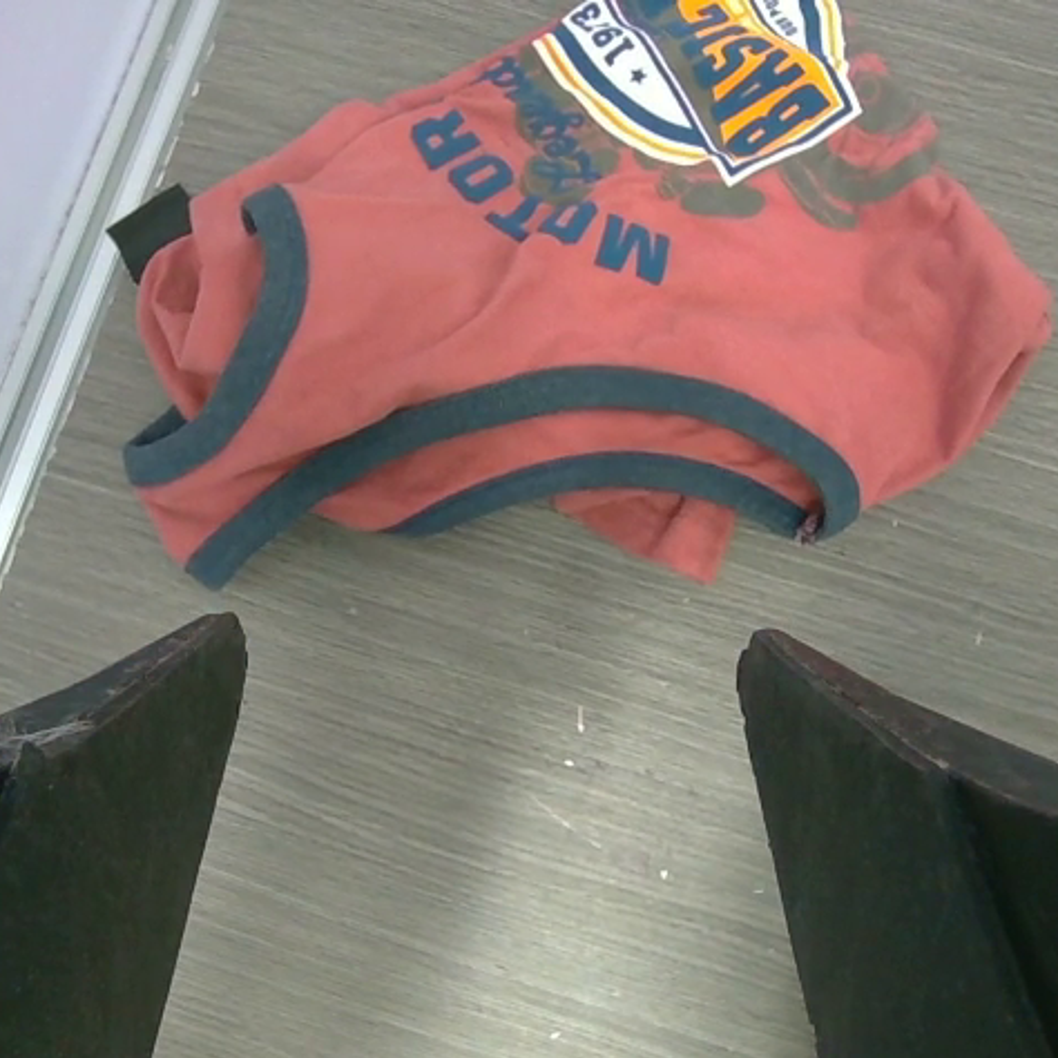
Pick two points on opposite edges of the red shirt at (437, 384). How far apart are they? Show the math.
Actual size ≈ 34.0 cm
Endpoints: (147, 509), (941, 169)
Size in the image = √((941 - 147)² + (509 - 169)²) = 864 px
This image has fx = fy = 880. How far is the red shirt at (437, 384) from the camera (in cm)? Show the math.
Distance = focal length × actual size / size in the image = 880 × 34.0 / 864 = 34.6 cm
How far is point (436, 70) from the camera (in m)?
0.38
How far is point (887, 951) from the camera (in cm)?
9.3
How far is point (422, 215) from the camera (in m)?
0.33
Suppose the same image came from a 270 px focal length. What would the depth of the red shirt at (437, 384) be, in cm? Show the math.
Distance = focal length × actual size / size in the image = 270 × 34.0 / 864 = 10.6 cm
